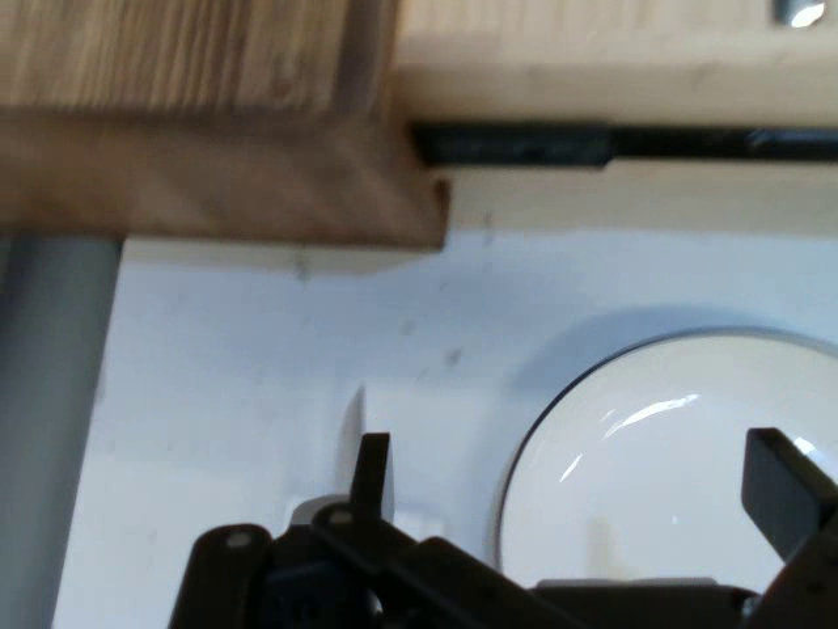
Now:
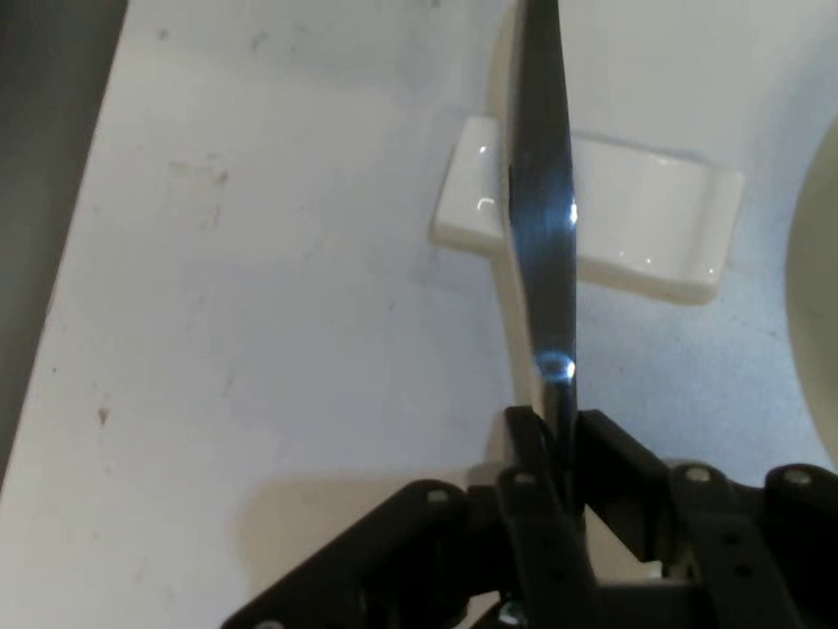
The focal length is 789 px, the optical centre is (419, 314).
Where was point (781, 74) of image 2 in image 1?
[468, 453]
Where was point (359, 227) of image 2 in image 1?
hidden
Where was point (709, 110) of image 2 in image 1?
[430, 479]
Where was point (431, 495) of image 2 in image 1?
on the gripper
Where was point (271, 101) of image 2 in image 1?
[177, 491]
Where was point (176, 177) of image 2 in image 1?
[120, 547]
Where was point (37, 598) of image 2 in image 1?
out of view
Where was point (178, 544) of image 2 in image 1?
out of view
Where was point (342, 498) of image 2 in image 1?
out of view
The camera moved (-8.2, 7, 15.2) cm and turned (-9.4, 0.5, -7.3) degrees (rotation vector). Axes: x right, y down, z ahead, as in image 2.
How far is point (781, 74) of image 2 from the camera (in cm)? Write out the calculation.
Match in image 1: (468, 453)
Lens distortion: small
With the camera's turn undone = (468, 453) rotated by (9.4, -0.5, 7.3) degrees = (451, 327)
Shift in x = 451 - 781 = -330 px
Pixels from centre = 451 - 419 = 32 px
Depth = (focal length · move right - pixels from centre · move ahead) / shift = (789 · (-8.2) - 32 · 15.2) / (-330) = (-6469.8 - 486.4) / (-330) = -6956.2 / (-330) = 21.1 cm
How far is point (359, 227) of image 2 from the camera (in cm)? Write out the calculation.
Match in image 1: hidden, so can't triangulate
Estimated depth ≈ 22.7 cm
